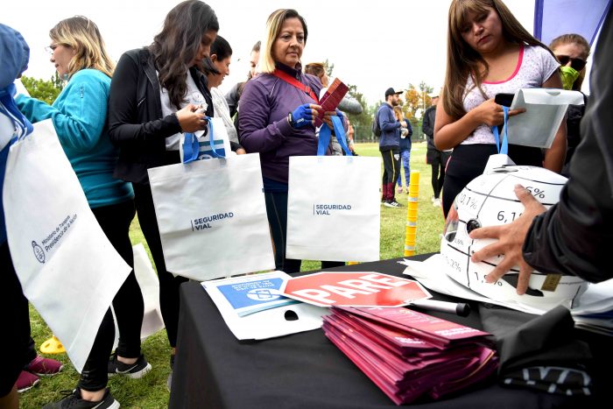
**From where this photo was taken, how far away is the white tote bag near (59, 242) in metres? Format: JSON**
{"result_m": 1.11}

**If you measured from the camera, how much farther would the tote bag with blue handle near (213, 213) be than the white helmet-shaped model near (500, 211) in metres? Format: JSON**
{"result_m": 0.65}

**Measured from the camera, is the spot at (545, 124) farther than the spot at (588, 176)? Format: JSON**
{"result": true}

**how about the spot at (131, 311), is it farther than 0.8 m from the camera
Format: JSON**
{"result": true}

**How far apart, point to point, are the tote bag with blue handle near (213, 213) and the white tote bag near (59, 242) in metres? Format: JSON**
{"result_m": 0.54}

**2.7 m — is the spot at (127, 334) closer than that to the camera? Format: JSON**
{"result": true}

